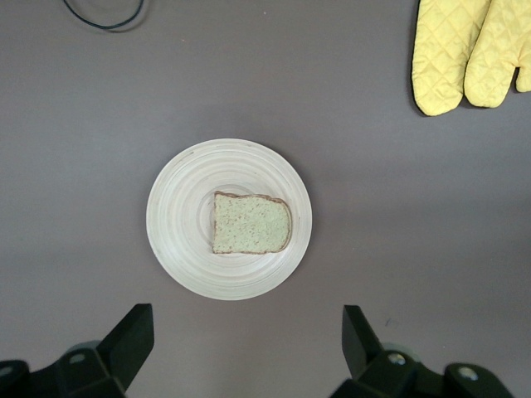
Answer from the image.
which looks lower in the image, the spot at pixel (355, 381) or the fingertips The spot at pixel (355, 381) is lower in the image.
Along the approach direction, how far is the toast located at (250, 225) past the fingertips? Looks like 43.3cm.
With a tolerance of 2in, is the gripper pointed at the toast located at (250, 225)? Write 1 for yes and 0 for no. 1
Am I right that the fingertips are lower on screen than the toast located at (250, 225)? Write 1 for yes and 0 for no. 1.
